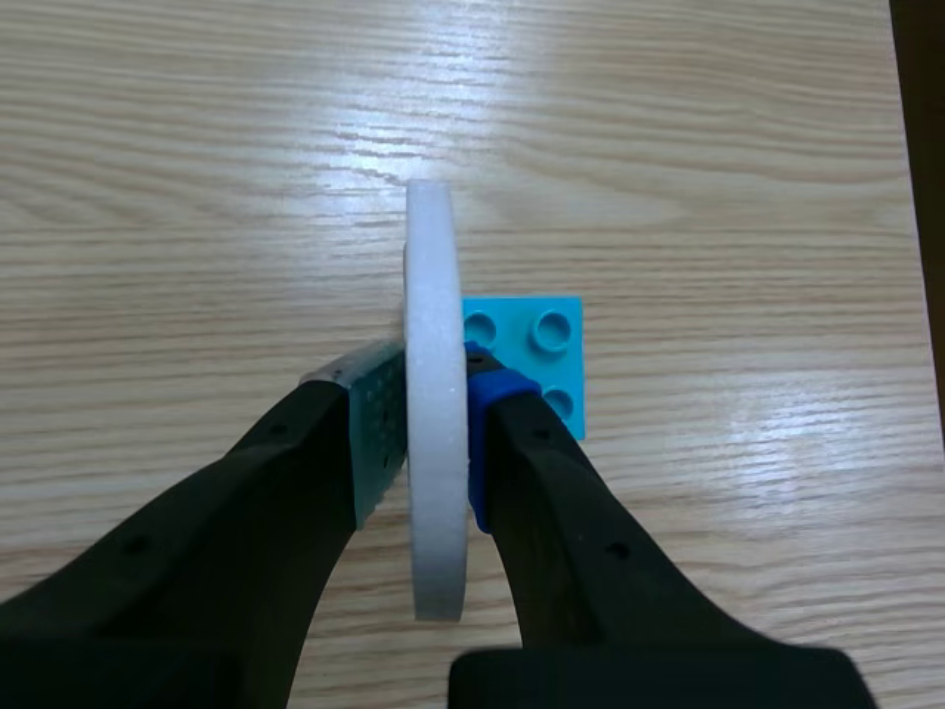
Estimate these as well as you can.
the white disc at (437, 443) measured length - 6.9 centimetres
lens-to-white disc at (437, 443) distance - 7.8 centimetres
